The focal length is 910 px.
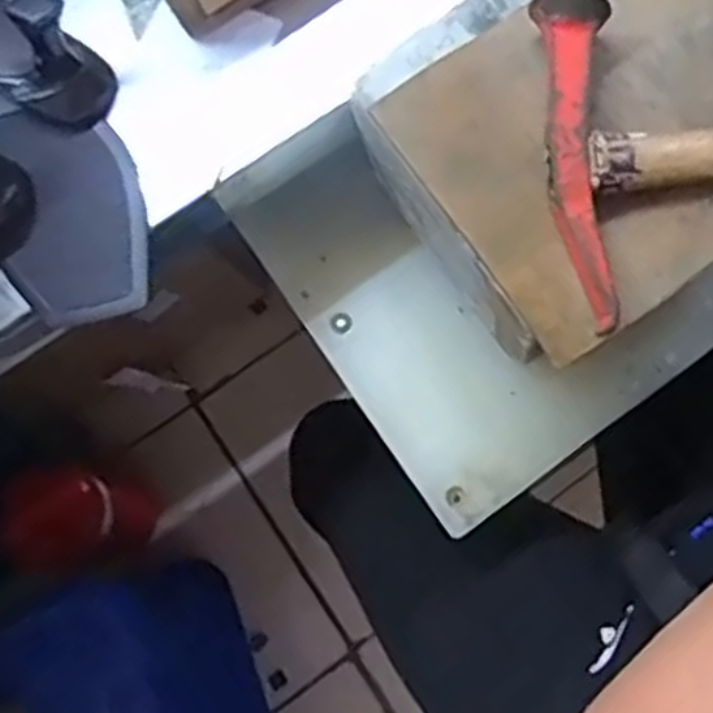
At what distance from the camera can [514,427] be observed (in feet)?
1.758

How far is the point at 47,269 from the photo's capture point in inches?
17.96

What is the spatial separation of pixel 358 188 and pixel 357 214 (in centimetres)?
1.6

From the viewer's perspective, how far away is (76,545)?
3.634 feet

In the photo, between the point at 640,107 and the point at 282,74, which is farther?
the point at 282,74

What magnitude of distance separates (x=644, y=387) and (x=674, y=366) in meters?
0.023

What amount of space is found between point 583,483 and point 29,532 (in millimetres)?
611

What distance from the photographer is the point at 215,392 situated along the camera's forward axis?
1.254 m

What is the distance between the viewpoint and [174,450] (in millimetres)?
1215

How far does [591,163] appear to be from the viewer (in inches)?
14.66

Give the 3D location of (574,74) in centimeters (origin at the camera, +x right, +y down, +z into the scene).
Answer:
(9.4, -12.2, 37.5)

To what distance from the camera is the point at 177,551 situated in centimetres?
118.4

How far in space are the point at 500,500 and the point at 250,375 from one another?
2.560 feet

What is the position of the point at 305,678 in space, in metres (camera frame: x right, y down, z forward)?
(-0.054, 0.391, 1.185)

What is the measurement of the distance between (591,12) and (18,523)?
882 mm

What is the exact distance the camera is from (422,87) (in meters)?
0.407

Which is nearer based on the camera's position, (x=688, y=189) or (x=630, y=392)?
(x=688, y=189)

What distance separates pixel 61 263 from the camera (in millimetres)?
456

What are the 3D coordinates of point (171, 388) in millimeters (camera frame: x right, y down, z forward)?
(-226, 35, 1221)

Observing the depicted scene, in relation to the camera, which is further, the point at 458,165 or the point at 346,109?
the point at 346,109

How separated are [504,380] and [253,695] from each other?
2.532 ft
